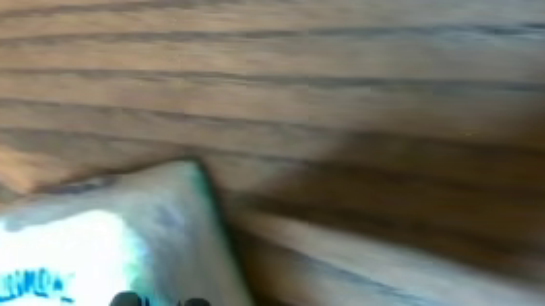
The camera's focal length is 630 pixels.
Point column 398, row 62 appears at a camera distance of 96 millimetres.
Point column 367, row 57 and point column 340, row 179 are 21 millimetres apart.
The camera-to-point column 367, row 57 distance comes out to 97 millimetres.
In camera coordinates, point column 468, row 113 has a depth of 94 millimetres.
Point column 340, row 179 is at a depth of 106 millimetres.
